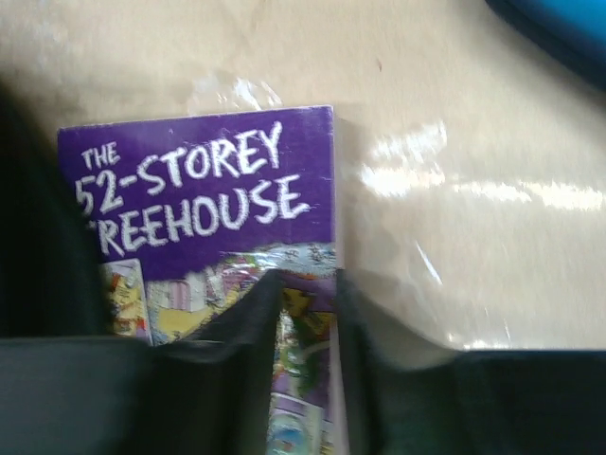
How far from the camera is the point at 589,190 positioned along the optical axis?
14.3 cm

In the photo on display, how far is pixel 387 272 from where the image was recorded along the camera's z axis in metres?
0.162

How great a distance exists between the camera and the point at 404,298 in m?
0.161

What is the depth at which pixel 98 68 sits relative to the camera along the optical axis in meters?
0.187

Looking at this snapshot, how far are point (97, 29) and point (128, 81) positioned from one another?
0.106ft

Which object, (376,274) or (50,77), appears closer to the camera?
(376,274)

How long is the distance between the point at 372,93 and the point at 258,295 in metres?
0.101

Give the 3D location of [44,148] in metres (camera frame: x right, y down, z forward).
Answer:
(-0.134, -0.043, 0.186)

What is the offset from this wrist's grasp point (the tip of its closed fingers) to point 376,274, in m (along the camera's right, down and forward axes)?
(0.030, 0.000, 0.013)

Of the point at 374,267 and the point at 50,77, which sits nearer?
the point at 374,267

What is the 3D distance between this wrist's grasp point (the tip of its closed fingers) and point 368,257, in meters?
0.031

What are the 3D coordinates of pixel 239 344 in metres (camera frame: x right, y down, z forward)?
(-0.014, 0.022, 0.074)

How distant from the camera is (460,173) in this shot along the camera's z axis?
0.502 ft

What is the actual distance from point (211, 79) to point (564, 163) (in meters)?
0.156

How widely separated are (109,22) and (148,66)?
3.2cm

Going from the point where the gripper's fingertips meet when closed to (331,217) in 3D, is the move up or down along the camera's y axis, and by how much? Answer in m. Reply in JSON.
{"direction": "up", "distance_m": 0.024}

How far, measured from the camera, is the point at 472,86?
0.150 meters

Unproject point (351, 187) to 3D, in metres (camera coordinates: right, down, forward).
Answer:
(0.018, -0.020, 0.163)

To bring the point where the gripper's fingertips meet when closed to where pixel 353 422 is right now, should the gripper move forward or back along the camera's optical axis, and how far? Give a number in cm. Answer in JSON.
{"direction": "back", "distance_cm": 6.7}

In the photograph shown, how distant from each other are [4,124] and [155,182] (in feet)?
0.337

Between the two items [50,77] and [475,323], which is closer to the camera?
[475,323]

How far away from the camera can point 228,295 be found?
0.499ft

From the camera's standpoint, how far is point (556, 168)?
14.5cm

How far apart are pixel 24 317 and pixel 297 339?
129 millimetres

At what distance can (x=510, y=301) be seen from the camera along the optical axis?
0.152 metres
